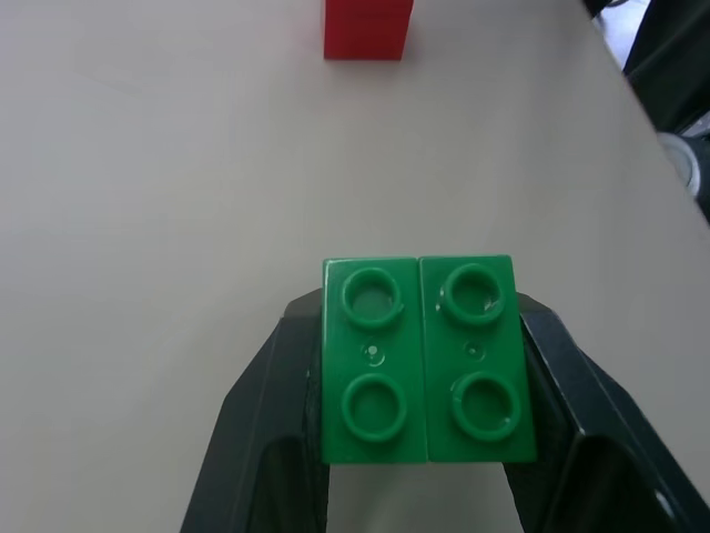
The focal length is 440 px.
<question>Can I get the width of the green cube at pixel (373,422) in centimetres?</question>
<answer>roughly 1.7 cm</answer>
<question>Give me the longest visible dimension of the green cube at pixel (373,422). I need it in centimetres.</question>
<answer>roughly 3.4 cm</answer>
